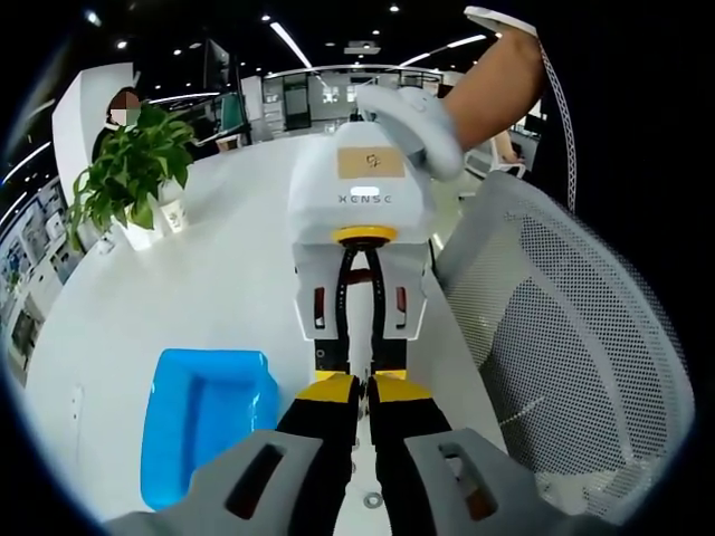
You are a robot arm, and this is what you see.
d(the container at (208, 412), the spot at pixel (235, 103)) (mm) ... 1702
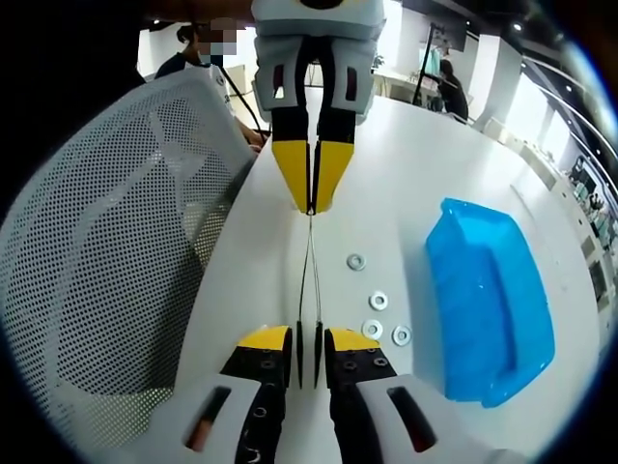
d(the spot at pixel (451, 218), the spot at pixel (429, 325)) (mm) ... 87
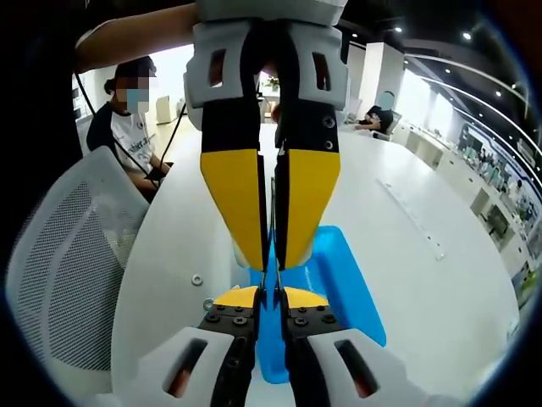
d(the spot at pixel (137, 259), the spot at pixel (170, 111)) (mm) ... 4256
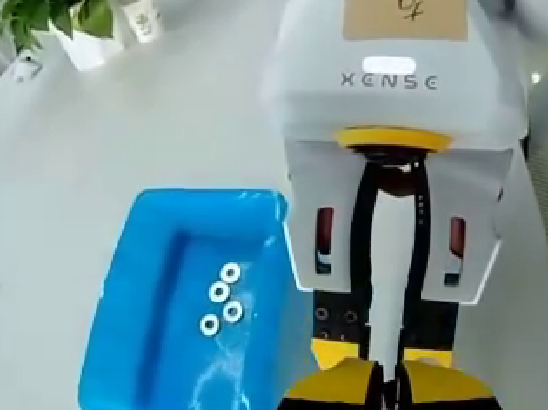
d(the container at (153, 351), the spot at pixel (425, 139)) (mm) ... 249
